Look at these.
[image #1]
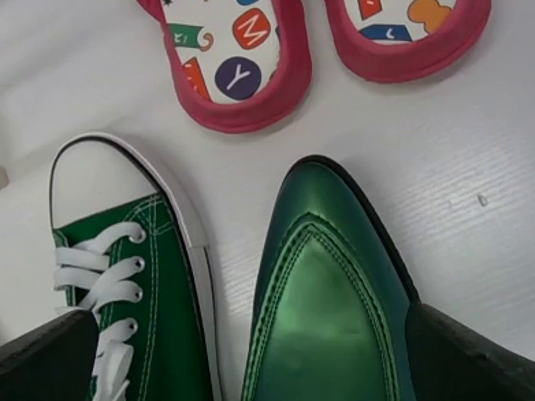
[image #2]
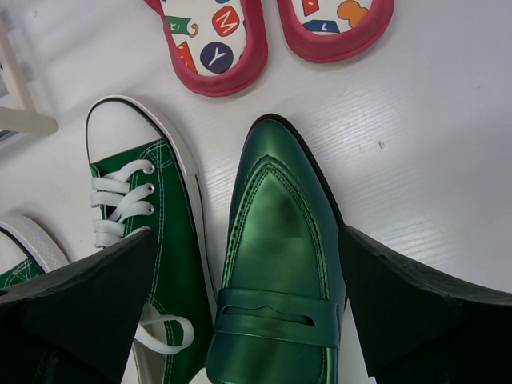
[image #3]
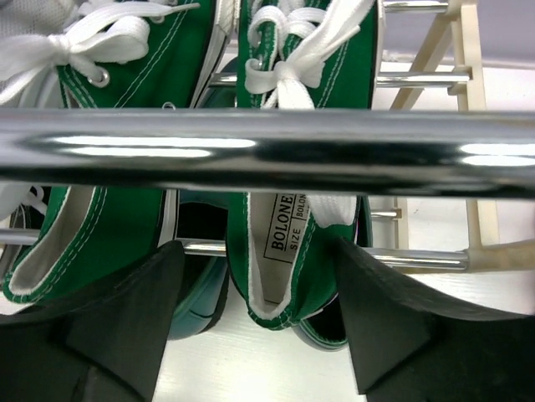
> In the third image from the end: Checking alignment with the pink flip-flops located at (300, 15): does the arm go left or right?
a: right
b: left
a
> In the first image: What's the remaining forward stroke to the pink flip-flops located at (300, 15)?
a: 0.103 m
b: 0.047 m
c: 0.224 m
c
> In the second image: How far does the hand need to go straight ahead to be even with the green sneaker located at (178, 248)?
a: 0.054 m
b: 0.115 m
a
